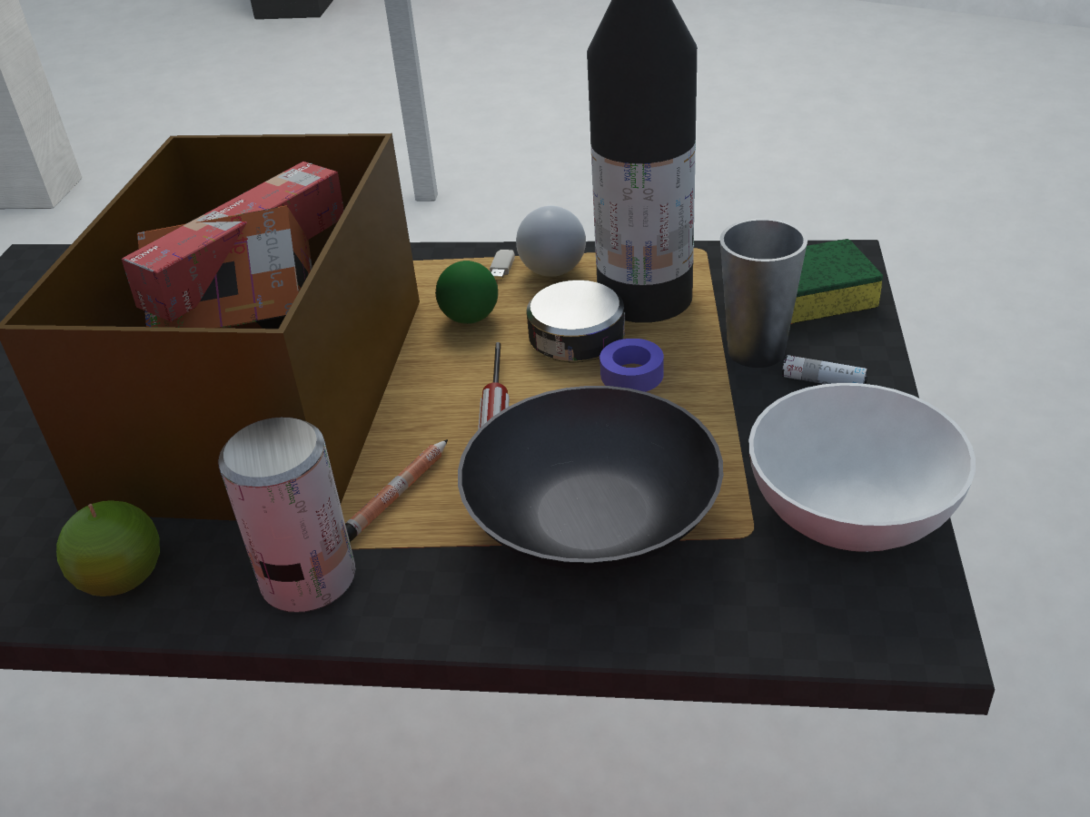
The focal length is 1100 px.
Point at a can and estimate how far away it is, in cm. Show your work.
Position in the image: (575, 320)
Endpoints: (528, 321), (624, 321)
Size in pixels = 624 - 528 = 96 px
Real size ~ 8.2 cm
Distance from the camera = focal length * real size / size in pixels = 1100 * 8.2 / 96 = 94.0 cm
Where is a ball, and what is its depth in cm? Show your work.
Position in the image: (466, 291)
Endpoints: (444, 270), (488, 313)
Size in pixels = sqrt((488 - 444)**2 + (313 - 270)**2) = 62 px
Real size ~ 5.4 cm
Distance from the camera = focal length * real size / size in pixels = 1100 * 5.4 / 62 = 95.8 cm
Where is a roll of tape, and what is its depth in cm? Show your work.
Position in the image: (632, 355)
Endpoints: (600, 365), (663, 365)
Size in pixels = 663 - 600 = 63 px
Real size ~ 5.1 cm
Distance from the camera = focal length * real size / size in pixels = 1100 * 5.1 / 63 = 89.0 cm
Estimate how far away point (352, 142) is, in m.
0.937
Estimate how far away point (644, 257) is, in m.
0.942
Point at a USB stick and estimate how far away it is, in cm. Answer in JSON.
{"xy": [502, 263], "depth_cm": 106.5}
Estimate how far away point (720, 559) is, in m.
0.752
